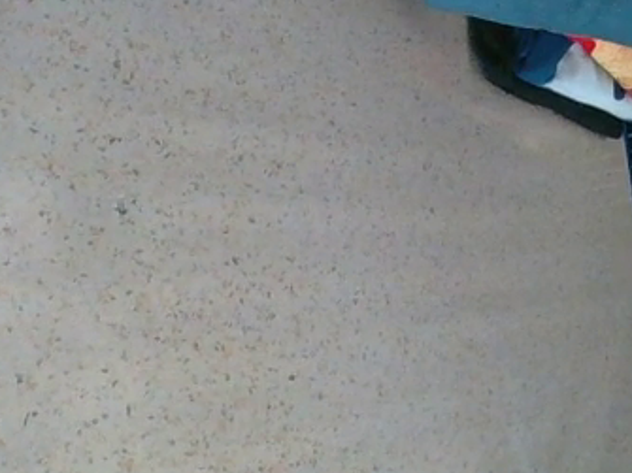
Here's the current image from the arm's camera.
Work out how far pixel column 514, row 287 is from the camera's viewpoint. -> ~60.0cm
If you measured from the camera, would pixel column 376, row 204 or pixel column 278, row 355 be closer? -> pixel column 278, row 355
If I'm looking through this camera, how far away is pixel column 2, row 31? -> ~31.7cm
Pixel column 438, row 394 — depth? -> ~50.7cm
